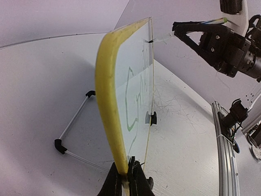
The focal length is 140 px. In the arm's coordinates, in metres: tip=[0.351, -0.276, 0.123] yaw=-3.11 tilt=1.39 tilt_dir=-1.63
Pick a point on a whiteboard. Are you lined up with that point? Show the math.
Whiteboard: pixel (107, 102)
Where the gripper would land if lowered vertically: (89, 193)
Gap right in the image ≈ -0.035 m, ignoring height (the point only appears right of the landing spot because of the viewpoint)
Gap up in the image ≈ -0.003 m
Image right, in the arm's axes = (cos(yaw), sin(yaw)) = (cos(-3.11), sin(-3.11)) = (-1.000, -0.032)
Image up, in the arm's axes = (-sin(yaw), cos(yaw)) = (0.032, -1.000)
Move = gap right * image right + gap up * image up = -0.035 * (-1.000, -0.032) + (-0.003) * (0.032, -1.000) = (0.035, 0.004) m
Target = tip + move = (0.351, -0.276) + (0.035, 0.004) = (0.386, -0.272) m
Length of the move = sqrt(0.035^2 + 0.004^2) = 0.035 m
Lined up (within 0.02 m)? 0.035 >= 0.02, so no
